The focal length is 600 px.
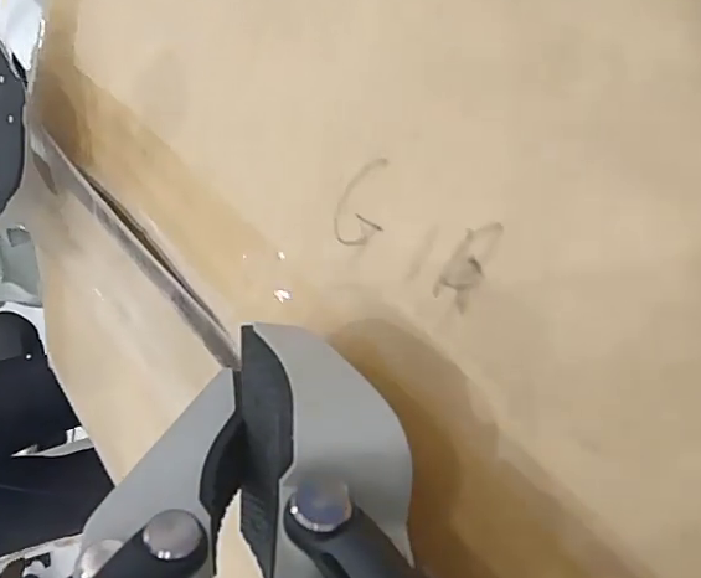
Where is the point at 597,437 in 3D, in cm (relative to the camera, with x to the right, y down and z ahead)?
(3.4, 2.1, 8.5)

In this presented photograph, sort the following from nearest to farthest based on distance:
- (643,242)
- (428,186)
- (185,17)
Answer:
(643,242) < (428,186) < (185,17)

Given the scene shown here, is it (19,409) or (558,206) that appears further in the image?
(19,409)

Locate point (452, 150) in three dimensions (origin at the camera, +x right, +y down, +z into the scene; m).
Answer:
(0.015, -0.020, 0.095)

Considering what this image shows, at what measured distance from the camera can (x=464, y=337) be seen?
98 millimetres

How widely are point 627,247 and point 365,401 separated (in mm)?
46

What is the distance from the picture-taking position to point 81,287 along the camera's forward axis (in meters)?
0.205

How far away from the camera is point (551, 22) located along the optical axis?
0.271 ft

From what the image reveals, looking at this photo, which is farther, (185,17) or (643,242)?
(185,17)

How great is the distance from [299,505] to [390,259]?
0.046 metres

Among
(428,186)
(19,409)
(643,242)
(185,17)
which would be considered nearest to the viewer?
(643,242)

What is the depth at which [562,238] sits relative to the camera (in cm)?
8.5

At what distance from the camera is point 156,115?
153 millimetres

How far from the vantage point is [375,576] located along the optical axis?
2.84 inches

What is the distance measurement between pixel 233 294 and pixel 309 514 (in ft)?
0.232

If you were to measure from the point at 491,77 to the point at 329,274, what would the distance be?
0.149 ft

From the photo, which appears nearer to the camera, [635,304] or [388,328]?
[635,304]

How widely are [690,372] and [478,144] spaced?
0.136 ft

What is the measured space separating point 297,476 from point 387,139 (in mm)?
57

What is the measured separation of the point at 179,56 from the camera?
0.142 m

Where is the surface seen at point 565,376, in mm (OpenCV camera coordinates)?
(30, 13, 87)

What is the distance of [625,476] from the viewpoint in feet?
0.272

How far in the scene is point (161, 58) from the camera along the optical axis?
0.484 ft
